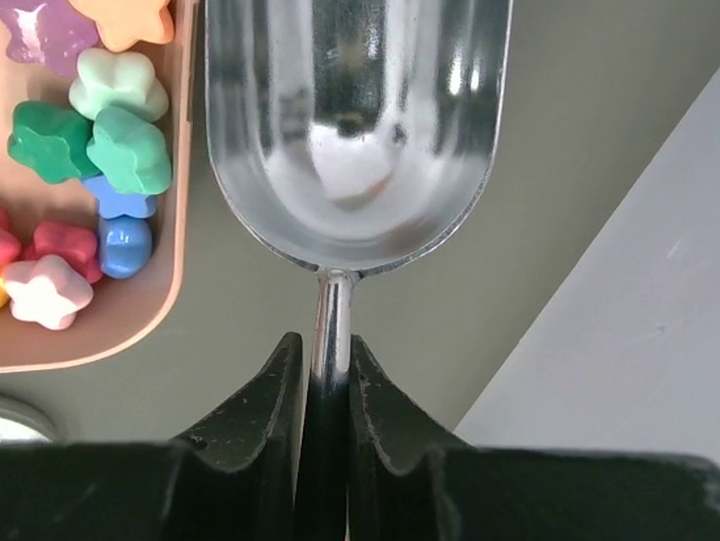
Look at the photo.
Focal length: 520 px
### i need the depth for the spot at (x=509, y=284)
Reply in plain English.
The distance from the camera to the spot at (x=509, y=284) is 275 mm.

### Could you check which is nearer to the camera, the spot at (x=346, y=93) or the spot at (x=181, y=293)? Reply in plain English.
The nearer to the camera, of the spot at (x=346, y=93) and the spot at (x=181, y=293), is the spot at (x=346, y=93).

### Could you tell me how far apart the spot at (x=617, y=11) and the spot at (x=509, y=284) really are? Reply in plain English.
Taking depth into account, the spot at (x=617, y=11) and the spot at (x=509, y=284) are 134 mm apart.

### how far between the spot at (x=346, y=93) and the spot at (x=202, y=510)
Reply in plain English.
A string stretched from the spot at (x=346, y=93) to the spot at (x=202, y=510) would measure 86 mm.

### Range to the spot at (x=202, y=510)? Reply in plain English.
The distance from the camera to the spot at (x=202, y=510) comes out to 41 mm.

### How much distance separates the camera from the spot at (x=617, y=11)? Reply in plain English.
Along the camera's viewing axis, the spot at (x=617, y=11) is 187 mm out.

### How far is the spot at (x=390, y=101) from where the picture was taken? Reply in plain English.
The spot at (x=390, y=101) is at a depth of 107 mm.

